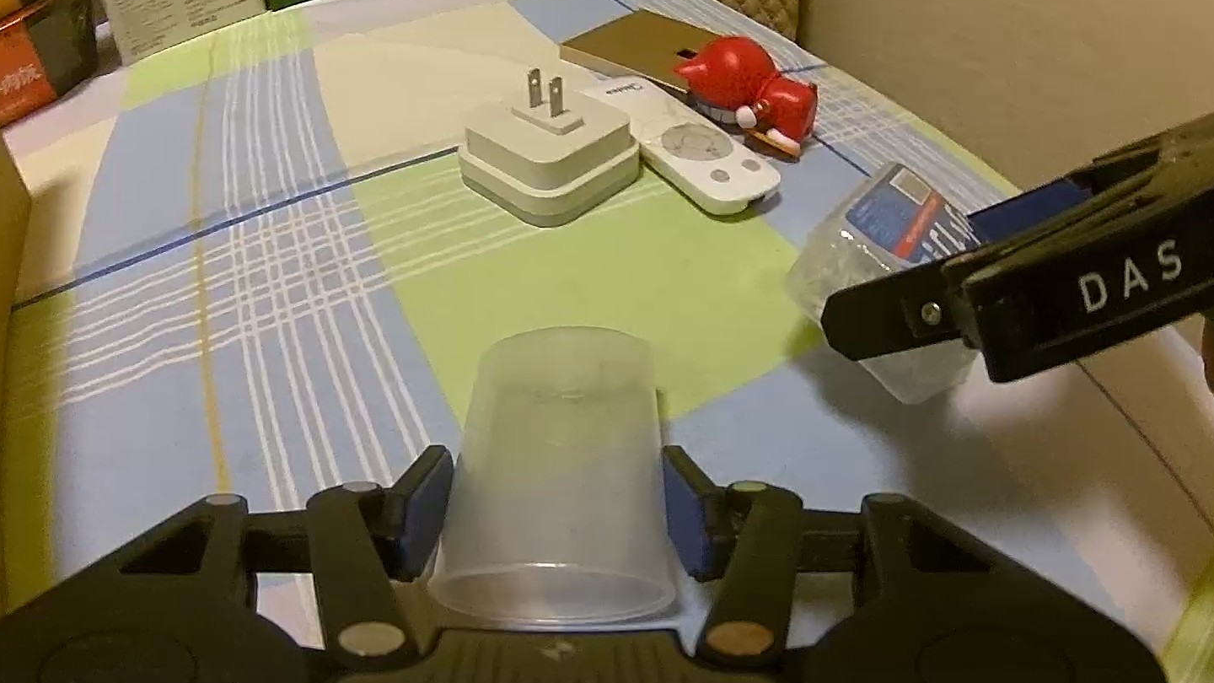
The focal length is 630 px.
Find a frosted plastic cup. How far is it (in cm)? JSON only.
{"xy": [555, 523], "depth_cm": 12.2}
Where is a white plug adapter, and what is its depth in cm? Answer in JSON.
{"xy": [550, 158], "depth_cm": 23.6}
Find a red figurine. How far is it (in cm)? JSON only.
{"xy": [733, 77], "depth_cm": 27.9}
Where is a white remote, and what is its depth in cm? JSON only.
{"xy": [695, 153], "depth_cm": 25.9}
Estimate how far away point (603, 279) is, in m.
0.23
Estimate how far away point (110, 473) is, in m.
0.17
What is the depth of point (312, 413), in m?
0.19
